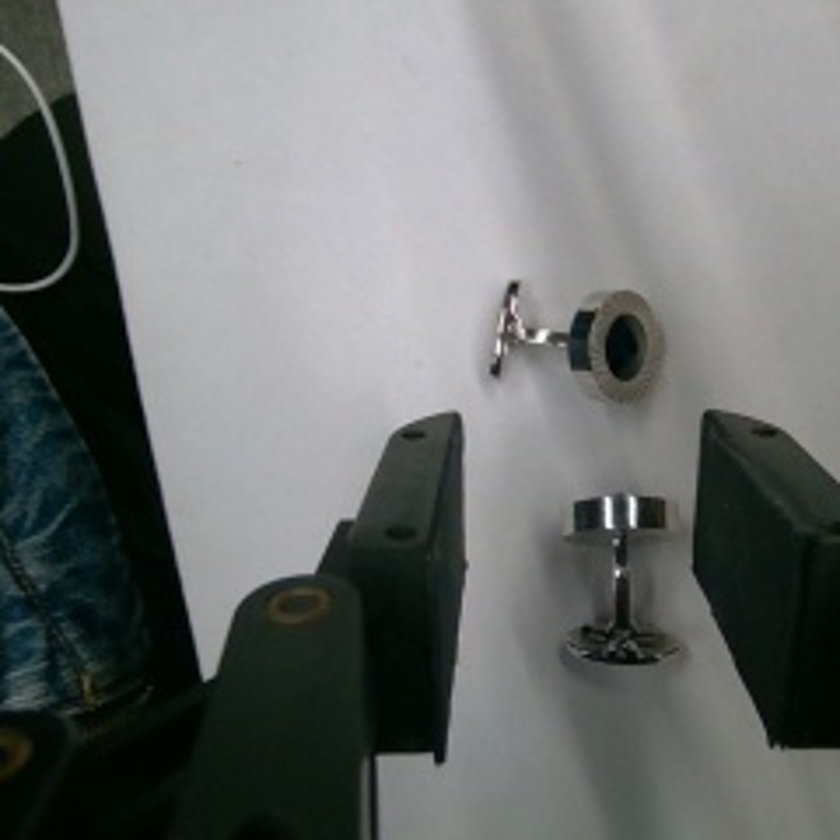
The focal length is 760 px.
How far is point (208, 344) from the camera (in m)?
0.14
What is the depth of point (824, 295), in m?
0.13
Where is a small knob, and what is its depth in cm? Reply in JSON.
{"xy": [614, 344], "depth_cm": 12.4}
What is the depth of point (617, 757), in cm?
12.3
